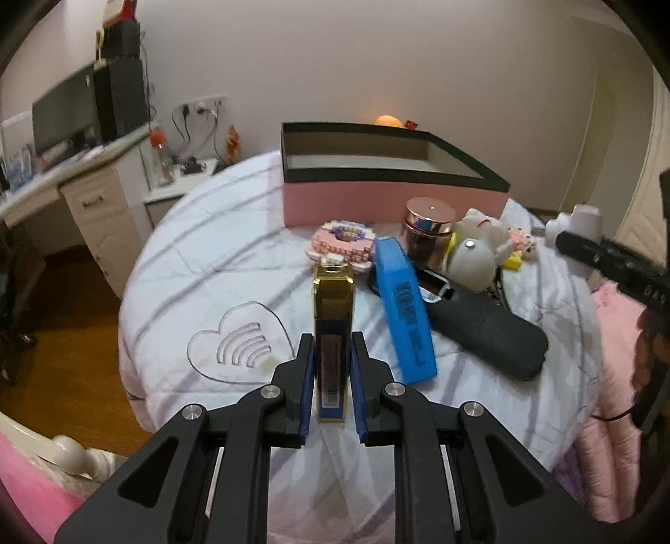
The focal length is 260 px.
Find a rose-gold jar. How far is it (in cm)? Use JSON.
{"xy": [426, 234], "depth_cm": 19.0}
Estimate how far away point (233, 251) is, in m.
0.210
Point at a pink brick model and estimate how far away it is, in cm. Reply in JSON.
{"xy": [341, 245], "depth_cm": 19.1}
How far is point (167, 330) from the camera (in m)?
0.147
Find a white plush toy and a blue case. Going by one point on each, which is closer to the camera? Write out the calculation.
White plush toy: at (478, 247), depth ≈ 17.4 cm
Blue case: at (404, 309), depth ≈ 15.1 cm
Compare the depths: 15.1 < 17.4
Closer to the camera: blue case
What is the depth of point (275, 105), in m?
1.074
